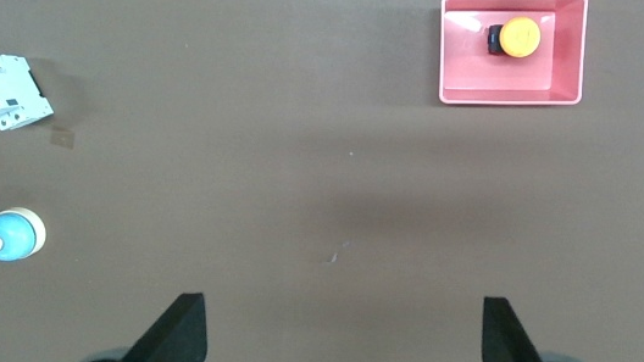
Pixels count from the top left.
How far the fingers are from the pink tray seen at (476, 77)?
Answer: 0.419 m.
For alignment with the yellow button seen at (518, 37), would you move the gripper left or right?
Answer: Right.
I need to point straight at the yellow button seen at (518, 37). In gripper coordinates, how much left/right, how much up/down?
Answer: Right 0.149 m, up 0.122 m.
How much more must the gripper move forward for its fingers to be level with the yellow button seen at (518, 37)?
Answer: 0.309 m.
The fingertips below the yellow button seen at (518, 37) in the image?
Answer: Yes.
